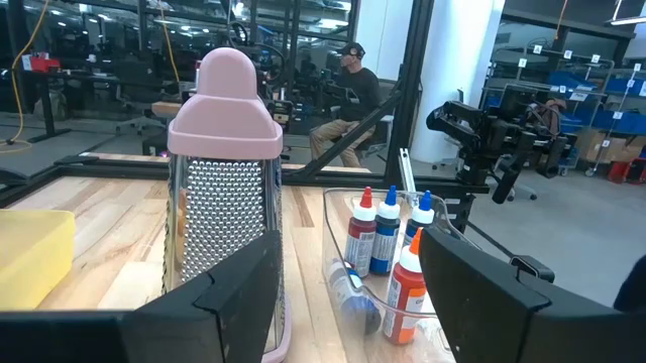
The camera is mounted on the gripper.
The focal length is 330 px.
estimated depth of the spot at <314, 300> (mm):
383
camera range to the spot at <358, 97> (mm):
1943
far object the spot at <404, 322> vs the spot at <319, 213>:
spot at <319, 213>
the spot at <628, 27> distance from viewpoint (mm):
4164
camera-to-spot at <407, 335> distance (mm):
336
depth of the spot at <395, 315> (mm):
331
